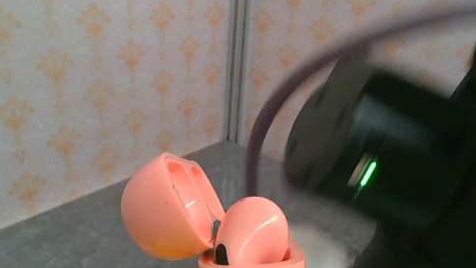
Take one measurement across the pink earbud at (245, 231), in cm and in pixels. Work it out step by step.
Physical size ≈ 1.5 cm
Opposite edges: (217, 231), (288, 231)
Apparent size = 288 − 217 = 71 px
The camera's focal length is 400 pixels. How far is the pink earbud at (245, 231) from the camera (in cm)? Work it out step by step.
Distance = focal length × physical size / apparent size = 400 × 1.5 / 71 = 8.5 cm
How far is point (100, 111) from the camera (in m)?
0.69
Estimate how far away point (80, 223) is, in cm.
61.0
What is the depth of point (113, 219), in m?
0.63
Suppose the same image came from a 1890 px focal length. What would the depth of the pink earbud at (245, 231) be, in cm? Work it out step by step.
Distance = focal length × physical size / apparent size = 1890 × 1.5 / 71 = 39.9 cm
